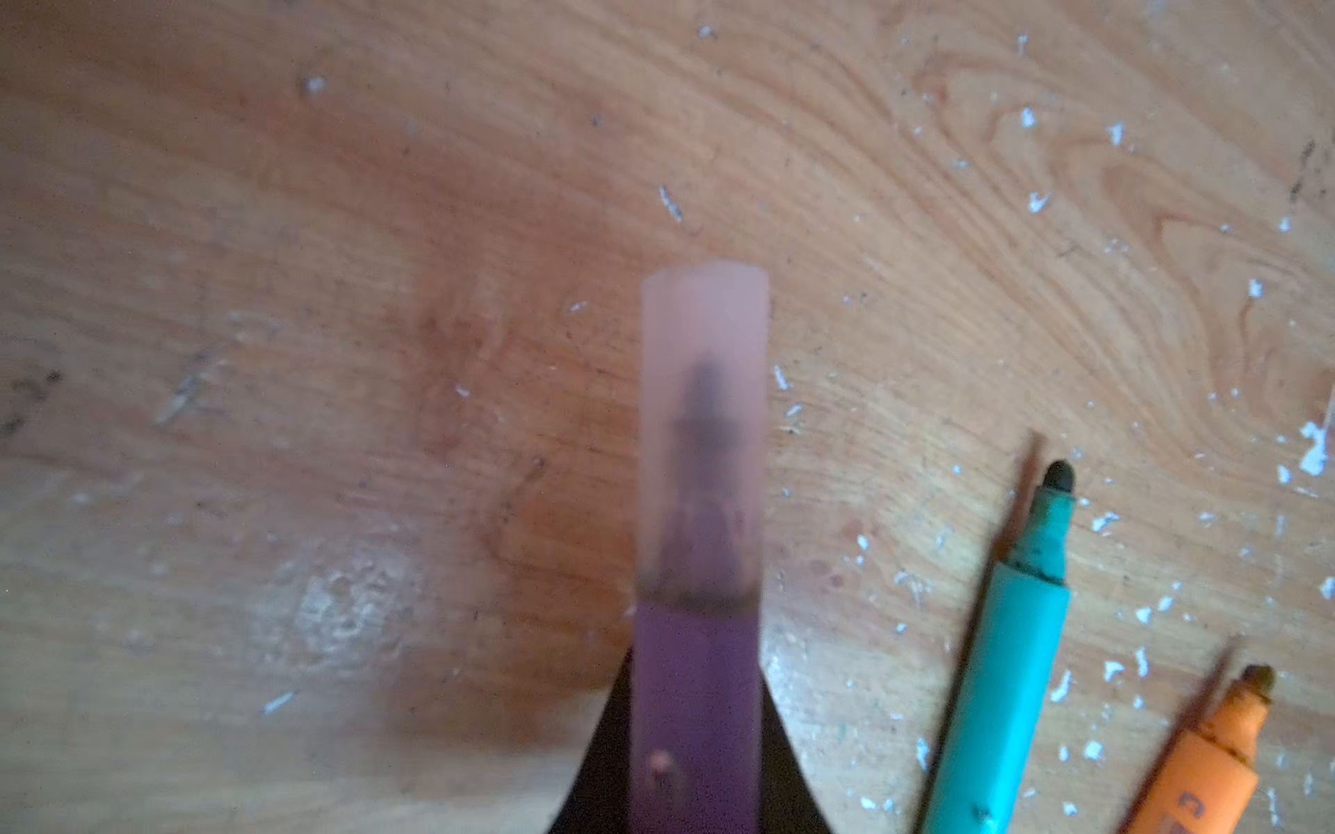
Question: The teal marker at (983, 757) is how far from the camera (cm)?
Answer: 11.1 cm

